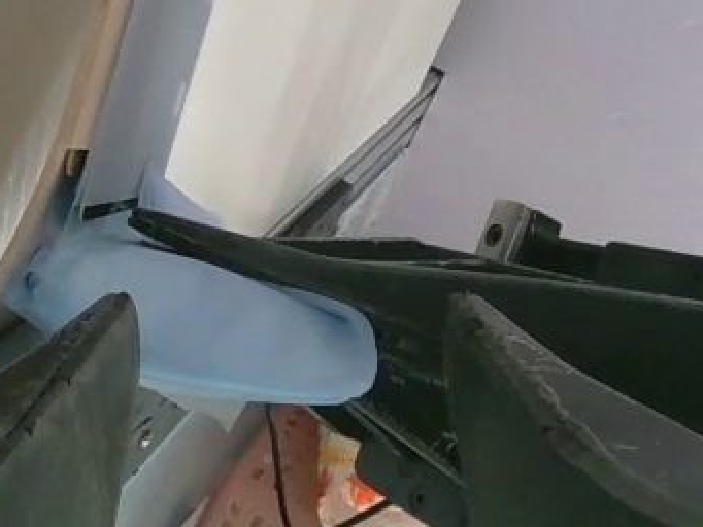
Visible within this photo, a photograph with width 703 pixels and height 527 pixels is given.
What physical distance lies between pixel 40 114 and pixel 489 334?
142mm

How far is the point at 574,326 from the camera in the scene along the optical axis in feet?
0.53

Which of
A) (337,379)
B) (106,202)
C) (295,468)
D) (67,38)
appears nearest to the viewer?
(337,379)

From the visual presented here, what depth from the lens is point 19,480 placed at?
8.4 centimetres

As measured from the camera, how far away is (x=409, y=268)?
17.0 centimetres

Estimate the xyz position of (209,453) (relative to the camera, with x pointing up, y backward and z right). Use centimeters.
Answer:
(-15.6, -73.3, -11.8)

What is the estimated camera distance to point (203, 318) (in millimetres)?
166

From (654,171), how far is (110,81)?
0.66 metres

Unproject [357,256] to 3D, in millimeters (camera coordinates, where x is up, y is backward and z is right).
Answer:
(2, -215, 1)

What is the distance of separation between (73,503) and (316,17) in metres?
0.31

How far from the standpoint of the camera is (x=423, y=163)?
0.83 metres

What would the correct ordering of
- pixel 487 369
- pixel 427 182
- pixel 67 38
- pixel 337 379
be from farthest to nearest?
1. pixel 427 182
2. pixel 67 38
3. pixel 337 379
4. pixel 487 369

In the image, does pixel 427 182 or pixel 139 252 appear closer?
pixel 139 252

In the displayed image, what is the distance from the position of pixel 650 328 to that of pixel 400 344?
44 mm

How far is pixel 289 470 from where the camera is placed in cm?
76.0

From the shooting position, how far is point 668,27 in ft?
2.27

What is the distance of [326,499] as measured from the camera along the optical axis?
0.76 m

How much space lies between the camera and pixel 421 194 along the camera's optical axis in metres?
0.84

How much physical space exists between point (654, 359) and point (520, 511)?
2.53 inches

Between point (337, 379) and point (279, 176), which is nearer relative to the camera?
point (337, 379)

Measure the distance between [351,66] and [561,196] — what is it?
36.6 cm

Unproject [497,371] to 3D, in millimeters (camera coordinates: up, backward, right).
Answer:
(-13, -110, 18)

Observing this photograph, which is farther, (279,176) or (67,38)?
(279,176)
